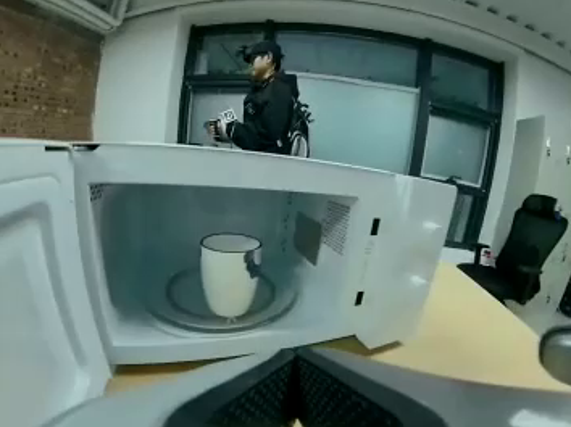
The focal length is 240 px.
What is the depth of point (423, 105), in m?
2.253
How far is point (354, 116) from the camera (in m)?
2.402
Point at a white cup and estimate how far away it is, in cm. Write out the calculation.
Position in the image: (231, 273)
Edge pixels: (200, 277), (258, 277)
Size in the image = 258 - 200 = 58 px
Actual size: about 7.1 cm
Depth = focal length * actual size / size in the image = 240 * 7.1 / 58 = 29.4 cm
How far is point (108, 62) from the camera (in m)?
2.154
